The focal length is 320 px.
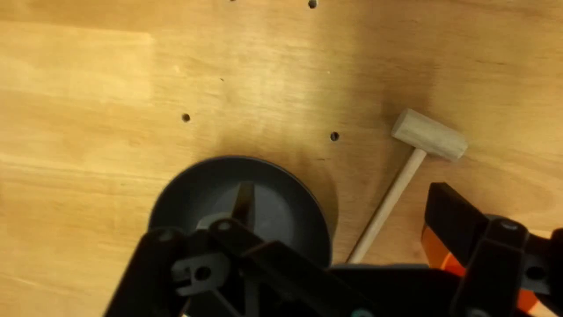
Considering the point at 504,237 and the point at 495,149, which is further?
the point at 495,149

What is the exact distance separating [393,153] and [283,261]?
10.48 inches

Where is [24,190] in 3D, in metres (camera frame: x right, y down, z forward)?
(-0.311, 0.037, 0.389)

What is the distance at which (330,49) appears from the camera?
32.4cm

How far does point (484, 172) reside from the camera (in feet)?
1.049

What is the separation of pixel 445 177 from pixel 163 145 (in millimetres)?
299

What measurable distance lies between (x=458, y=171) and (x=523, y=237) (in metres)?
0.234

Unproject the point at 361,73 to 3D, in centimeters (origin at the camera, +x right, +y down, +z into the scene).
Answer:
(7.9, -8.7, 32.3)

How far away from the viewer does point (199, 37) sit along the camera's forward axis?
33.9 centimetres

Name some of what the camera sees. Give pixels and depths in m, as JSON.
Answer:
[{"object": "bowl", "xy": [304, 216], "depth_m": 0.327}, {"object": "cup", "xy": [433, 247], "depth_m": 0.299}]

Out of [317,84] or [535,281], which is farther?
[317,84]

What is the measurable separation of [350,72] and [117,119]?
25.8 cm

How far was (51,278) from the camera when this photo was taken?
402 mm

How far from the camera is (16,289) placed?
41.2cm

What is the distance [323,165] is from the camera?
339mm

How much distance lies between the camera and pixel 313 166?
1.116 ft

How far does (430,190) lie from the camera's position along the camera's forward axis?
15.6 cm
